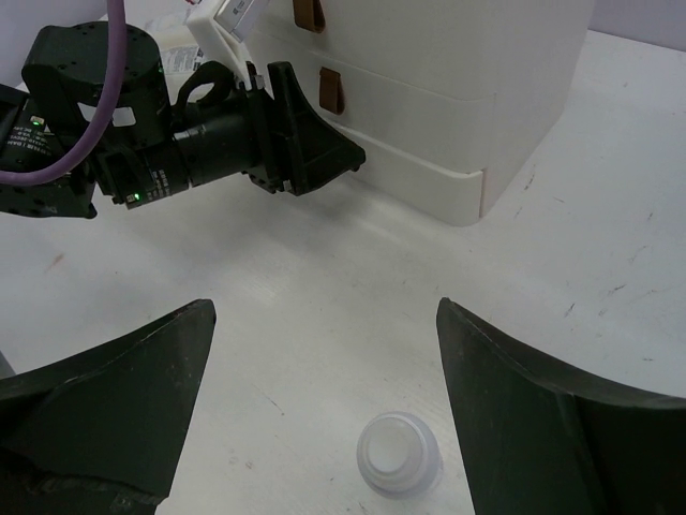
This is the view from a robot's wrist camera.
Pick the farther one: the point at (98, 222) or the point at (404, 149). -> The point at (98, 222).
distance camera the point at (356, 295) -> 15.6 inches.
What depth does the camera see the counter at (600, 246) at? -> 14.3 inches.
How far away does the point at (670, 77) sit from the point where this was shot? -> 16.9 inches.
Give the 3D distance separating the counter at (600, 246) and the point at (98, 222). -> 21.8 inches.
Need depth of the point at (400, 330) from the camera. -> 14.6 inches.
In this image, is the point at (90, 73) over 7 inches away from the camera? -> Yes.
